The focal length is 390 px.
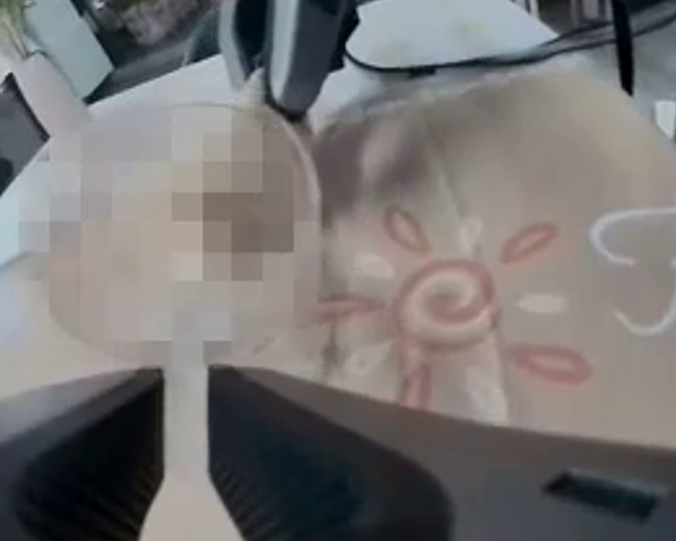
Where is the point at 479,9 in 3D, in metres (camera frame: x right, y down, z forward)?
(0.148, -0.227, 0.327)

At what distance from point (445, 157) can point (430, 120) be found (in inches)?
1.54

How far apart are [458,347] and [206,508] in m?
0.111

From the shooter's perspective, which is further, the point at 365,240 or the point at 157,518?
the point at 365,240

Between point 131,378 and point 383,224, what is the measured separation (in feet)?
0.473

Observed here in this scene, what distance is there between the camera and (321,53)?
17.3 cm

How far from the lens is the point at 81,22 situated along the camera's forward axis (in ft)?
6.813

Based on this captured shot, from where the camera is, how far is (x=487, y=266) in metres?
0.180

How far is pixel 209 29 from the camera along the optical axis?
512 mm

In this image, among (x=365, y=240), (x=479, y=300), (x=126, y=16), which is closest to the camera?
(x=479, y=300)

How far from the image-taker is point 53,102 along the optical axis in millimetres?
319

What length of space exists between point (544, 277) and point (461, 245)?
0.125ft

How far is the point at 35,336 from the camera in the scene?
202 mm

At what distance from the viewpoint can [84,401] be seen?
7.7 centimetres

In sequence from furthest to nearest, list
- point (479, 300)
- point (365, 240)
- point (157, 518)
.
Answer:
point (365, 240), point (479, 300), point (157, 518)

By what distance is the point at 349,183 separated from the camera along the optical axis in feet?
0.760

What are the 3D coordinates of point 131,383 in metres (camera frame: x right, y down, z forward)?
(-0.051, 0.032, 0.094)

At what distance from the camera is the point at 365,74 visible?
30.8 cm

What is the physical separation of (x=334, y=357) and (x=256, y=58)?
162 millimetres

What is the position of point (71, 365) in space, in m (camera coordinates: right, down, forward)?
(-0.140, 0.060, 0.185)

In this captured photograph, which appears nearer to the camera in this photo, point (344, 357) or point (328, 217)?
point (344, 357)

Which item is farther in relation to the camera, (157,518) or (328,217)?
(328,217)

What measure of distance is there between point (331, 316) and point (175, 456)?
0.089 m
